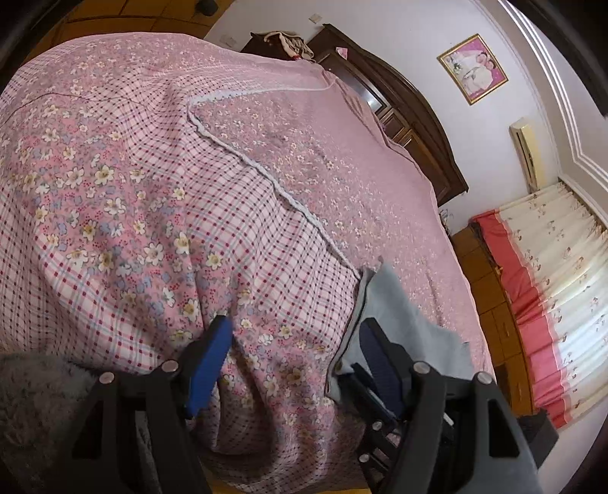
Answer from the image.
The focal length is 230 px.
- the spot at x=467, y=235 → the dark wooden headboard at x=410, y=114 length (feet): 5.8
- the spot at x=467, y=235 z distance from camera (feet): 8.3
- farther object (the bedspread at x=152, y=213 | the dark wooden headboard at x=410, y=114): dark wooden headboard
